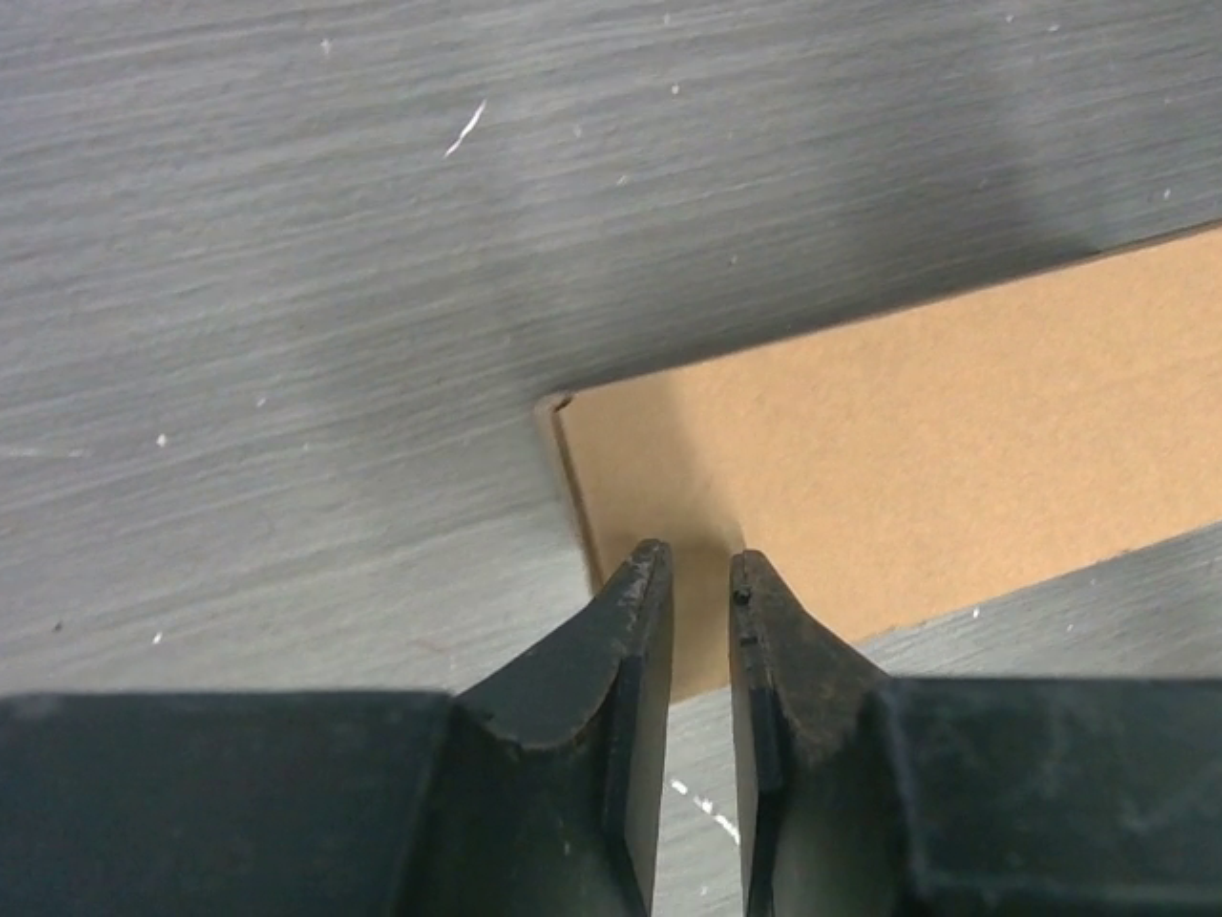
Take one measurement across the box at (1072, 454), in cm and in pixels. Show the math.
True span ≈ 5.9 cm
Opposite edges: (1027, 277), (1100, 558)
Span in the image = √((1100 - 1027)² + (558 - 277)²) = 290 px
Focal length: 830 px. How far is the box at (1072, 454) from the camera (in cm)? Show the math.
Depth = focal length · true span / span in the image = 830 · 5.9 / 290 = 16.9 cm
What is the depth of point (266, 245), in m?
0.300
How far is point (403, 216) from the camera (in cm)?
30.9
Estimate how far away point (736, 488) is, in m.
0.155
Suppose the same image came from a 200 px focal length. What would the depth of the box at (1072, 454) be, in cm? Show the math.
Depth = focal length · true span / span in the image = 200 · 5.9 / 290 = 4.1 cm
